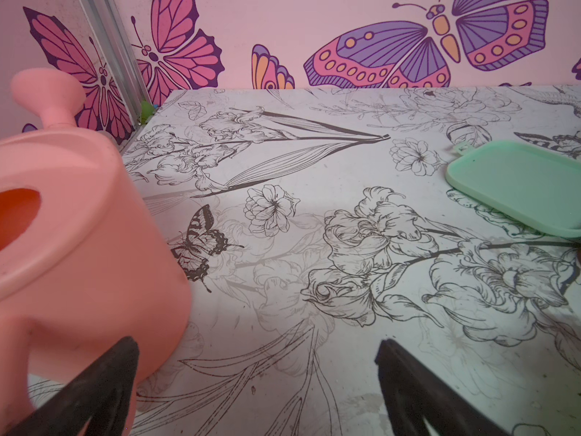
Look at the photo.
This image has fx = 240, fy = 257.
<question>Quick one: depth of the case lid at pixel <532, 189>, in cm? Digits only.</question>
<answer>26.3</answer>
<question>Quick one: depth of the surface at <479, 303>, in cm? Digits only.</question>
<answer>19.3</answer>
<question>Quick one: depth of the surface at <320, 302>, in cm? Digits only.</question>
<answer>18.7</answer>
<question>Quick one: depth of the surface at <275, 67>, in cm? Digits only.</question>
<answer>39.5</answer>
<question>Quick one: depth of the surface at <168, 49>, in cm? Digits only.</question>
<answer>37.4</answer>
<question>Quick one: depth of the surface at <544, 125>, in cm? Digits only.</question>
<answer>33.9</answer>
